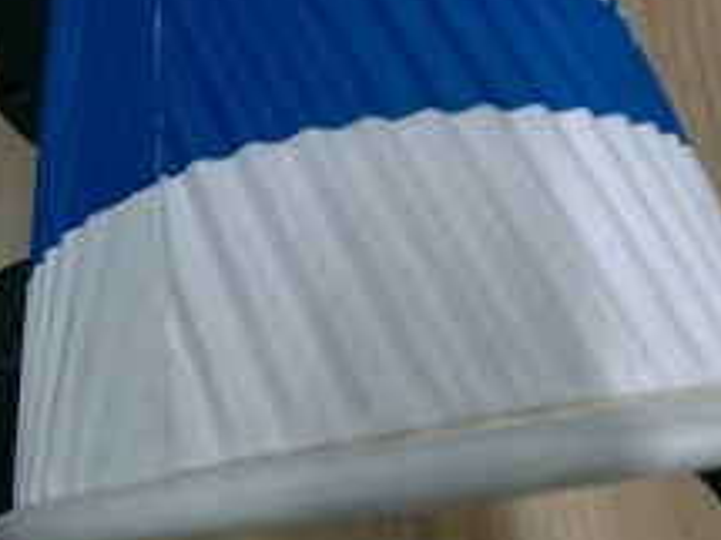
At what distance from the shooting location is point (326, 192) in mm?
51

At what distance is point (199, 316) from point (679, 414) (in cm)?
3.3

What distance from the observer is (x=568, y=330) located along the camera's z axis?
4.9 centimetres

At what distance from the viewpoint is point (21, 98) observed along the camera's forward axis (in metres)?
0.088

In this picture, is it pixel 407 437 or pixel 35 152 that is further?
pixel 35 152

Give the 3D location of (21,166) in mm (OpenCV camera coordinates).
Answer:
(-73, -23, 152)

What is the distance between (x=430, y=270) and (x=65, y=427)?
0.103 ft

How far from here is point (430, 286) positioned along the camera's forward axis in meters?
0.050

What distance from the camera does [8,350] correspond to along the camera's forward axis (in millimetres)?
70

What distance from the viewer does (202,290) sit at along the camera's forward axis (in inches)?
2.03

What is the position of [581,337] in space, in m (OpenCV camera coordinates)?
(0.015, 0.004, 0.049)

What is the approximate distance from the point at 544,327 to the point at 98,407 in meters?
0.033

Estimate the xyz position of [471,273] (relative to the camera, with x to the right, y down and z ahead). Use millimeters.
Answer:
(7, 0, 50)

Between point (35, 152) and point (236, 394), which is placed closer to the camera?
point (236, 394)

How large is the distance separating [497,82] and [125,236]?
3.0 cm

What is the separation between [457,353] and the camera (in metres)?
0.049

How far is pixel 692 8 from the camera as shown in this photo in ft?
0.611

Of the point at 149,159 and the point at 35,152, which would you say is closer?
the point at 149,159

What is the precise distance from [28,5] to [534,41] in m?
0.061

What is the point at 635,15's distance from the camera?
0.603 feet
